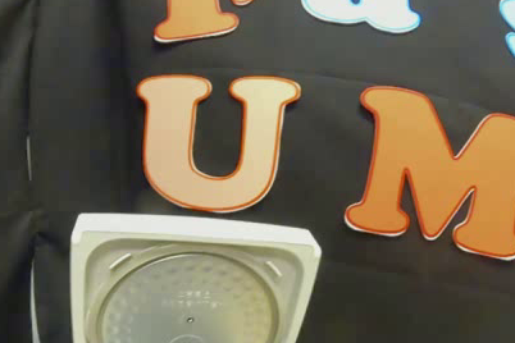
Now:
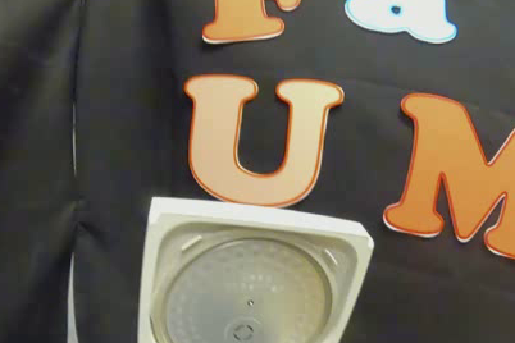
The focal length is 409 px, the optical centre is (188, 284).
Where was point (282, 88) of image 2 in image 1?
[236, 87]
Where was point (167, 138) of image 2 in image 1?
[122, 143]
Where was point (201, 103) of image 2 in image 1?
[154, 105]
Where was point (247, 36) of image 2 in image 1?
[200, 33]
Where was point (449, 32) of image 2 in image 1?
[411, 21]
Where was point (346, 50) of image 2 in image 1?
[303, 44]
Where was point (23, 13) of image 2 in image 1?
out of view
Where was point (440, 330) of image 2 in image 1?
[409, 333]
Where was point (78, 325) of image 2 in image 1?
[42, 337]
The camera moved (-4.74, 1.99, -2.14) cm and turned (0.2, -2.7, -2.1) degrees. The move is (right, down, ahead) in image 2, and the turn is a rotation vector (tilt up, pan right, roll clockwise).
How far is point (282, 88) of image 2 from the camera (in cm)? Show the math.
In image 1: (236, 87)
Lens distortion: too large to triangulate
Depth: about 72.8 cm
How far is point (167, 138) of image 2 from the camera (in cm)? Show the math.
In image 1: (122, 143)
Lens distortion: too large to triangulate
Depth: about 87.9 cm
